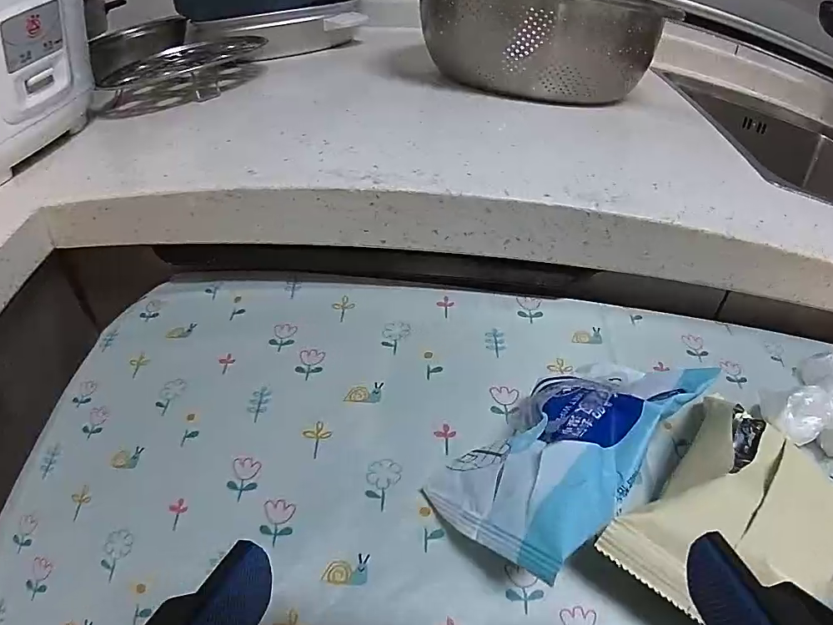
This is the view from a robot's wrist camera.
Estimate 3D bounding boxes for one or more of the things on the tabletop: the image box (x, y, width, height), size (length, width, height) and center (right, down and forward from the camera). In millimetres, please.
blue plastic package: [423, 368, 296, 216]; [126, 68, 51]; [73, 57, 204] mm

